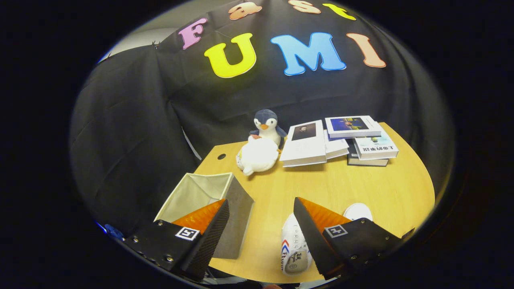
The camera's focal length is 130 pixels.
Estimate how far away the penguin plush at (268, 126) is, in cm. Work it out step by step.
Physical size ≈ 14.5 cm
Edge pixels: (254, 123), (285, 131)
Size in pixels = √((285 − 254)² + (131 − 123)²) = 32 px
Depth = focal length × physical size / size in pixels = 130 × 14.5 / 32 = 58.9 cm
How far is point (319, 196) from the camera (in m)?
0.358
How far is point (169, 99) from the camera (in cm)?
80.9
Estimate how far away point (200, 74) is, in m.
0.674
